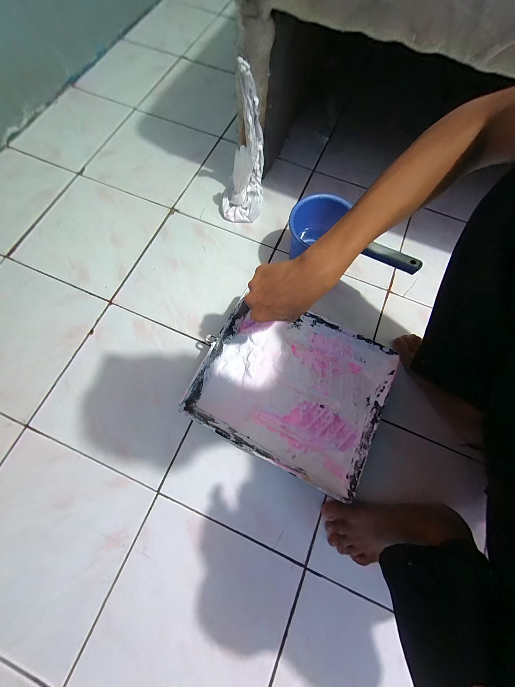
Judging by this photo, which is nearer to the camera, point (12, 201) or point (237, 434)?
point (237, 434)

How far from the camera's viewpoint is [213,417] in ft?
1.48

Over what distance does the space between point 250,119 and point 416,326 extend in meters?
0.58

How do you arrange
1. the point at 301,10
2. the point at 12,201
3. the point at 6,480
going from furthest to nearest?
the point at 12,201 → the point at 6,480 → the point at 301,10

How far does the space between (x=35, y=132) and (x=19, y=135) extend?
43mm

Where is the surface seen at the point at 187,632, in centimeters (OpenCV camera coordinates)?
(-11.5, 47.3, 37.1)

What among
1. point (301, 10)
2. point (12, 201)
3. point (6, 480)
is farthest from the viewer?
point (12, 201)

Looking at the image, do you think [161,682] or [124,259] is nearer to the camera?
[161,682]

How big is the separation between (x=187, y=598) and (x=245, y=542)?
0.12m

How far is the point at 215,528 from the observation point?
16.42 inches

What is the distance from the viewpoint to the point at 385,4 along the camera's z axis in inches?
12.25

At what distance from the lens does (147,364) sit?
1.643 feet

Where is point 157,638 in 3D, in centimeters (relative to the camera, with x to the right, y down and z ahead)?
(-16.2, 47.8, 36.7)

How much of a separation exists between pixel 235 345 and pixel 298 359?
0.14 metres

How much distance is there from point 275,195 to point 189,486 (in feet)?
2.39

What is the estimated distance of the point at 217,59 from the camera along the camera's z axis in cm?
73.3

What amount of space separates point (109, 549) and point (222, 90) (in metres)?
1.22

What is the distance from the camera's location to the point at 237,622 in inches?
14.89

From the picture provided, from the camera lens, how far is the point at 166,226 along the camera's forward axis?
0.59 meters

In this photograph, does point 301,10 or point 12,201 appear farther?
point 12,201

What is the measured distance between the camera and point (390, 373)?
439 mm

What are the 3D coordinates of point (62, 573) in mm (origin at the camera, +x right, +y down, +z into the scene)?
(-336, 396, 390)

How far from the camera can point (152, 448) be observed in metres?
0.46
